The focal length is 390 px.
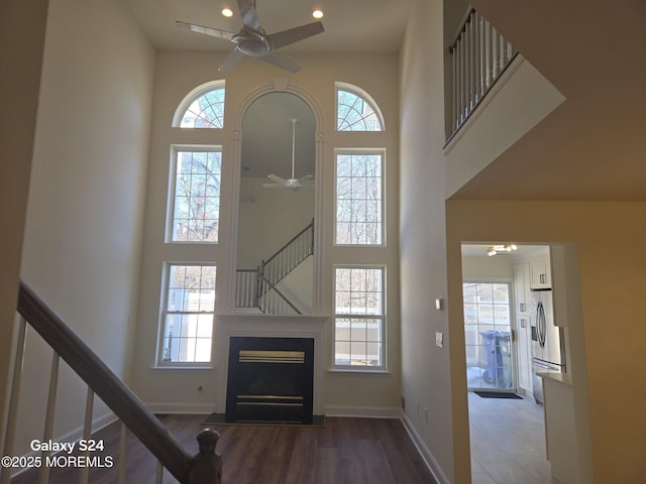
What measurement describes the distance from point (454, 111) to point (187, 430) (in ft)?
16.4

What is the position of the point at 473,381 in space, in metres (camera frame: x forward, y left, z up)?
(7.95, -3.08, -2.85)

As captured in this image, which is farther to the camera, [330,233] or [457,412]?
[330,233]

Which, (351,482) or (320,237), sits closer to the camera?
(351,482)

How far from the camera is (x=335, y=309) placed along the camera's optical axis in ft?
20.4

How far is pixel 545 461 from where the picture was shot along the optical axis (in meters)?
4.20

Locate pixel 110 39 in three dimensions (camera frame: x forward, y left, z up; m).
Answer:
(5.23, 2.86, 2.72)

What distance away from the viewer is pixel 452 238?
3486 millimetres

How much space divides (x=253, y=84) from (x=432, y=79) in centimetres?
342

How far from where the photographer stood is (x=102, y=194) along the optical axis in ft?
16.6

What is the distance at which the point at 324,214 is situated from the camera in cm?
630

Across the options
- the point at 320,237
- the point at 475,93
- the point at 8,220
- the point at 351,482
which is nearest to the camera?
the point at 8,220

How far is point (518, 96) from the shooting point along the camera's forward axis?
7.07 feet

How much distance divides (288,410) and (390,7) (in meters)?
6.01

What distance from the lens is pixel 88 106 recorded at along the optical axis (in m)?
4.72

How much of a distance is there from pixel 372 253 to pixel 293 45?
12.0ft

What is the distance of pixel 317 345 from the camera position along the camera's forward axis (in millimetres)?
5914

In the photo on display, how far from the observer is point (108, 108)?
203 inches

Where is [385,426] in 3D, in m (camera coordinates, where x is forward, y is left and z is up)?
(5.39, -0.86, -2.55)

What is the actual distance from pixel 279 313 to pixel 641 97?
7.56 m

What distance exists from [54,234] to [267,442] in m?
3.37

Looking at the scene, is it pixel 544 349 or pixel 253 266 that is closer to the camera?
pixel 544 349

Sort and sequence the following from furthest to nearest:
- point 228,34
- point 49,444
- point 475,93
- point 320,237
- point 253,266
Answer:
point 253,266 → point 320,237 → point 228,34 → point 475,93 → point 49,444
